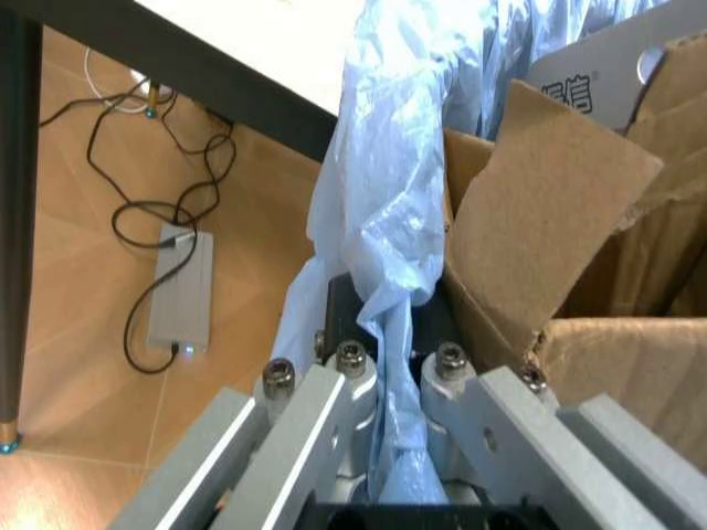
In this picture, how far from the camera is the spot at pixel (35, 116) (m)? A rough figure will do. The z-distance from the camera to the spot at pixel (35, 116) is 0.33 m.
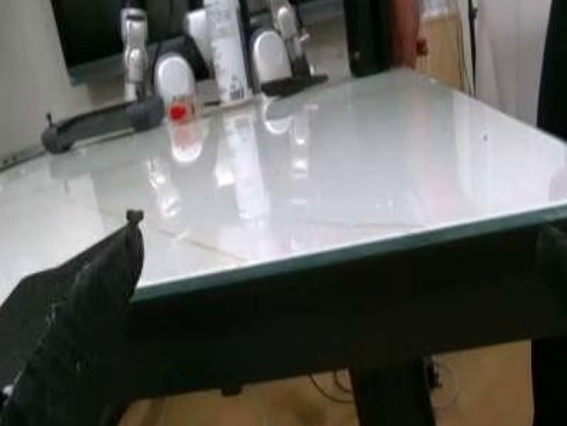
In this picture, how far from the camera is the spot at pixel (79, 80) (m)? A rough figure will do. The z-distance from the camera to the spot at pixel (79, 80) is 2.58 m.
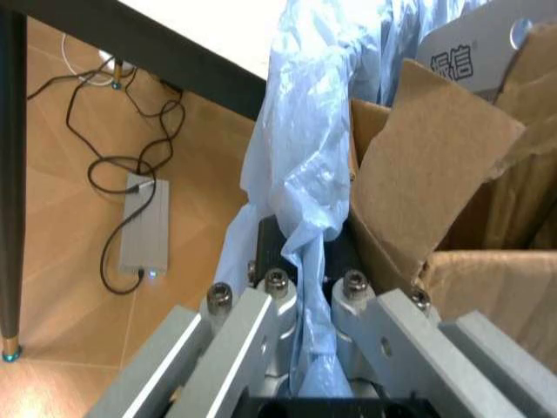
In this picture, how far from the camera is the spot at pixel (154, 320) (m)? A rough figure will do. The z-distance from the camera to the spot at pixel (154, 320) is 0.85 m.
